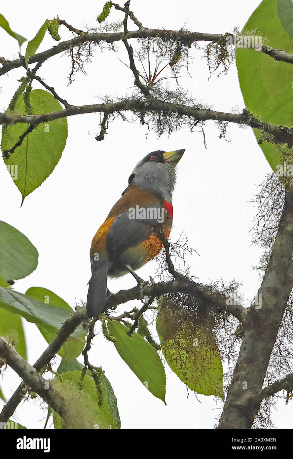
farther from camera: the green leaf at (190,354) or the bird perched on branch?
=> The bird perched on branch
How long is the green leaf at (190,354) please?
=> 0.097 m
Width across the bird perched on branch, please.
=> 0.067 m
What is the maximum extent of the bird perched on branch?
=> 0.200 m
